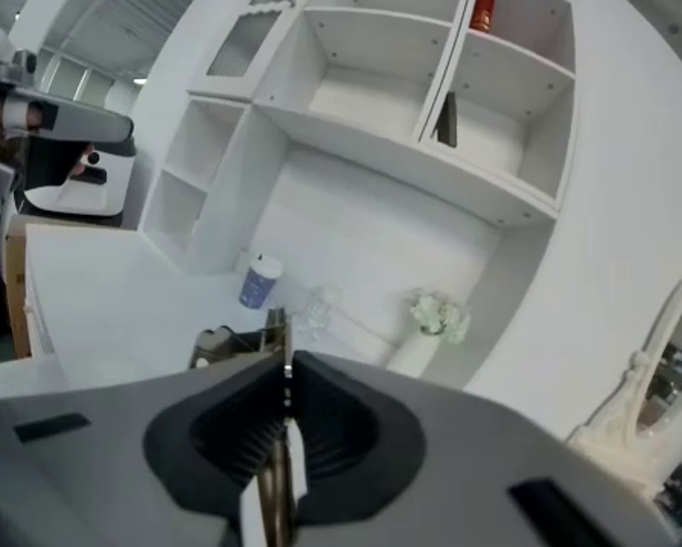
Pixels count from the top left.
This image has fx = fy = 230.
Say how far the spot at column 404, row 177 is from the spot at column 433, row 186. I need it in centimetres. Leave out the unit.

8.1

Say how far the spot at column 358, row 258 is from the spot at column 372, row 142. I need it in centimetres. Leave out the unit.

32.9

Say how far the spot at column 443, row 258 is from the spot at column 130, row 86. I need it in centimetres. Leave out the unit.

677.0

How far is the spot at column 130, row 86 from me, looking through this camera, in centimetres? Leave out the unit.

272.1

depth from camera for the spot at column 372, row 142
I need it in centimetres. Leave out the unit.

42.6

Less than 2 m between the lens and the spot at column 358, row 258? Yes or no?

yes

